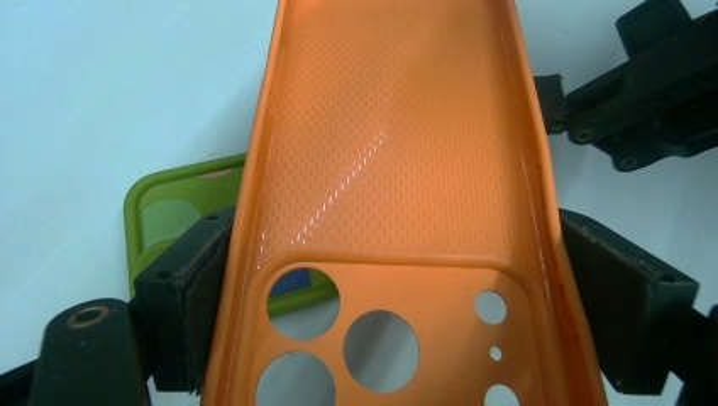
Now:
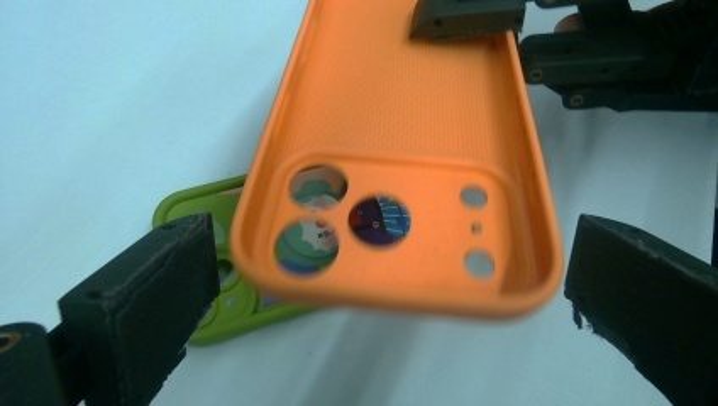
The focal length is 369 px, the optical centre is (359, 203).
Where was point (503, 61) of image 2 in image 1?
moved
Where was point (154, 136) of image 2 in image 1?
[133, 110]
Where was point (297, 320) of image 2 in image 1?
[279, 318]
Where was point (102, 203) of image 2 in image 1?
[73, 183]
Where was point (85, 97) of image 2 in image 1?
[57, 63]
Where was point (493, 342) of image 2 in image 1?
hidden
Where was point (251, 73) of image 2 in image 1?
[241, 43]
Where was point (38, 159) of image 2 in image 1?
[3, 132]
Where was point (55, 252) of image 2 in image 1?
[19, 235]
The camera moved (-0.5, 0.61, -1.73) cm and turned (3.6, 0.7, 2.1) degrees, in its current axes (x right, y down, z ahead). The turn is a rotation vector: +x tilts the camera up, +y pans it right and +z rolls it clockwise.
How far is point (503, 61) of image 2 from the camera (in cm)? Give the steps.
Match in image 1: it moved, so can't triangulate
Depth by eye ≈ 14.3 cm
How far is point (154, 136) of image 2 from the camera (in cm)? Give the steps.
Match in image 1: (133, 110)
Lens distortion: small
Without the rotation = (133, 110) rotated by (-3.6, -0.7, -2.1) degrees = (127, 142)
Disparity in x = 127 − 154 = -27 px
Pixels from centre = 127 − 359 = -232 px
Depth = (focal length × move right − pixels from centre × move ahead) ÷ disparity = (369 × (-0.5) − (-232) × (-1.73)) ÷ (-27) = (-184.5 − 401.36) ÷ (-27) = -585.86 ÷ (-27) = 21.7 cm
